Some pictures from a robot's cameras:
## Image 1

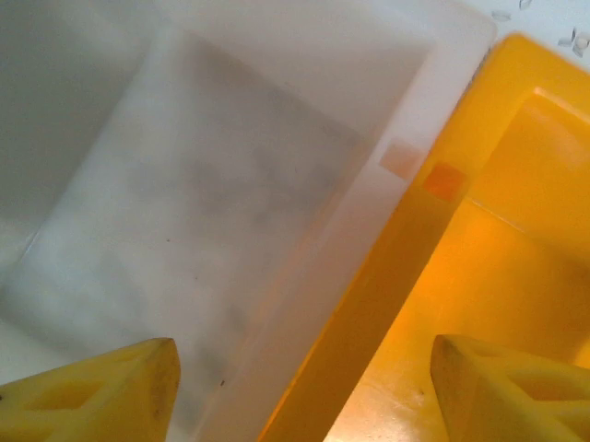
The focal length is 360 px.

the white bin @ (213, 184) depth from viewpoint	15.2 cm
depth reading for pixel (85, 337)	15.2 cm
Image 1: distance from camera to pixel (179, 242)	15.2 cm
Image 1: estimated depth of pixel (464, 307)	14.8 cm
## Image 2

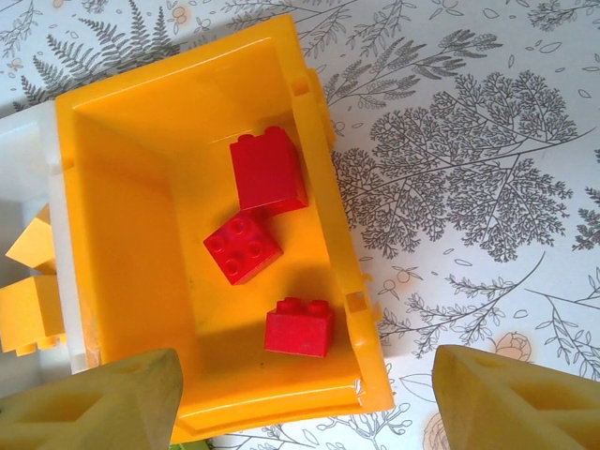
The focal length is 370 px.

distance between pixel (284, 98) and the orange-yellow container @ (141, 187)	9.4 cm
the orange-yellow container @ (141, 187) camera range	20.5 cm
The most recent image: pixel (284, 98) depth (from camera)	19.6 cm
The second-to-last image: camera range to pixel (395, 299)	7.2 cm
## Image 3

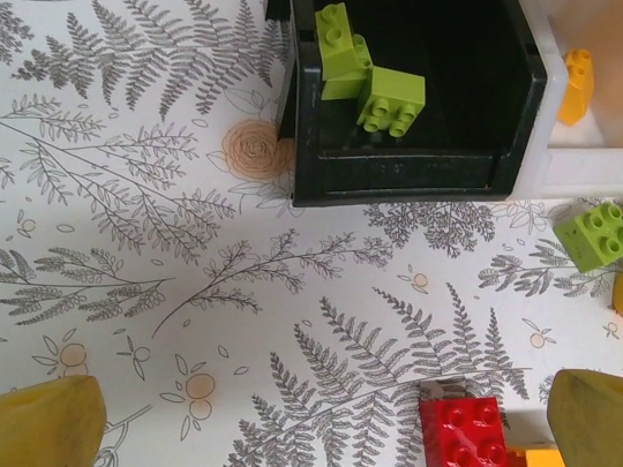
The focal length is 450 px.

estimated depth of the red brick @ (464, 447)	19.7 cm
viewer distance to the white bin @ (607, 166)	24.9 cm
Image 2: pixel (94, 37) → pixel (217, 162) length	14.7 cm
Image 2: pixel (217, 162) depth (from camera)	23.3 cm
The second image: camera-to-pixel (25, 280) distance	22.0 cm
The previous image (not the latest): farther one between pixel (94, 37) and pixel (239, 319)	pixel (94, 37)
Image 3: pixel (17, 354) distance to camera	19.7 cm
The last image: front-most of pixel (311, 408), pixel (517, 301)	pixel (311, 408)
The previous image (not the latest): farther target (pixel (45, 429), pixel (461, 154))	pixel (461, 154)
